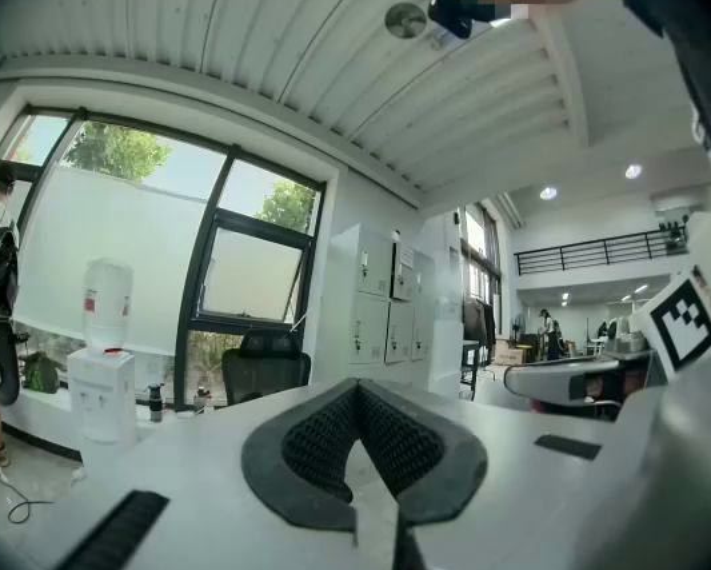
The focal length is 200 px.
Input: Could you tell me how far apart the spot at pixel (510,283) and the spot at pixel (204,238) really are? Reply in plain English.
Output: Straight-line distance, the spot at pixel (510,283) to the spot at pixel (204,238): 7.10 m.
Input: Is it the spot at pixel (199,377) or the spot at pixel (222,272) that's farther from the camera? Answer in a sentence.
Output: Seen from the camera, of the spot at pixel (199,377) and the spot at pixel (222,272) the further one is the spot at pixel (222,272).
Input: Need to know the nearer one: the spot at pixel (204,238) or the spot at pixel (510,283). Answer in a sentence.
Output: When the spot at pixel (204,238) and the spot at pixel (510,283) are compared by distance to the camera, the closer is the spot at pixel (204,238).
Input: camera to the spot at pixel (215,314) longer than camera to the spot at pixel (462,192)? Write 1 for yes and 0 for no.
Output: 0
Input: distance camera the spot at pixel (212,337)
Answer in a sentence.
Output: The spot at pixel (212,337) lies at roughly 1.30 m from the camera.
